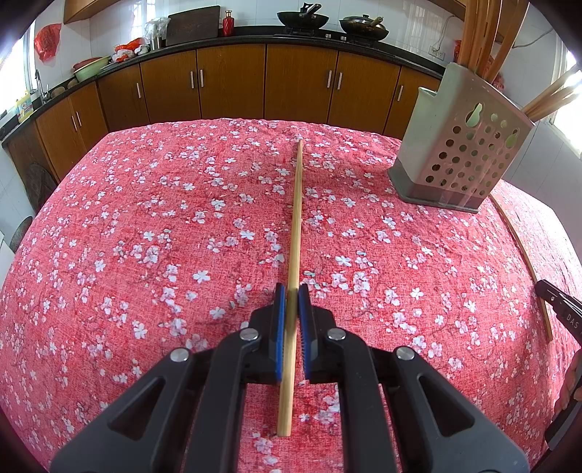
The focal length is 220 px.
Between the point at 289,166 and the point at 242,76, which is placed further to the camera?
the point at 242,76

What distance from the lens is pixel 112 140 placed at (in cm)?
25.1

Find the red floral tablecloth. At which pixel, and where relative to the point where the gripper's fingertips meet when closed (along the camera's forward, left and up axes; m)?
(146, 237), offset (0.017, 0.111, 0.035)

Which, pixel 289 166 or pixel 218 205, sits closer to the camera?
pixel 218 205

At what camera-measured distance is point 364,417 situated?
0.04 meters

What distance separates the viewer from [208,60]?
865 millimetres

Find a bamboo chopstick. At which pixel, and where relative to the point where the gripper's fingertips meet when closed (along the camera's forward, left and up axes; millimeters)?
(295, 233), offset (24, -4, 38)

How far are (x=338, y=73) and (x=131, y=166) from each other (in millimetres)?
1206

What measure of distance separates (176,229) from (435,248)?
0.704ft

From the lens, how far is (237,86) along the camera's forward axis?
101.3cm

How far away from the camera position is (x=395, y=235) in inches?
6.73

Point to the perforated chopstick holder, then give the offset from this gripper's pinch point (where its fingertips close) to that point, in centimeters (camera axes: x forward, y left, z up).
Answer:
(460, 146), offset (1.3, -15.2, 11.6)

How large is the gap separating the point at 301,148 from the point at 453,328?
22.5 cm

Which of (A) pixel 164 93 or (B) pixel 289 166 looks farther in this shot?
(A) pixel 164 93

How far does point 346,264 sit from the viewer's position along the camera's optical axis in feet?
0.49

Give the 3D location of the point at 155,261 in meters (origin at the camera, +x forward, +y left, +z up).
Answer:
(0.136, 0.094, -0.017)

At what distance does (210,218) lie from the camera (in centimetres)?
16.5

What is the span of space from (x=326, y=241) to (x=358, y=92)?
127.8cm

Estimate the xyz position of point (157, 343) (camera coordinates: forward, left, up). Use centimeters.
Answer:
(10.2, 7.7, -6.1)

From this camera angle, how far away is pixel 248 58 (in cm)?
88.4
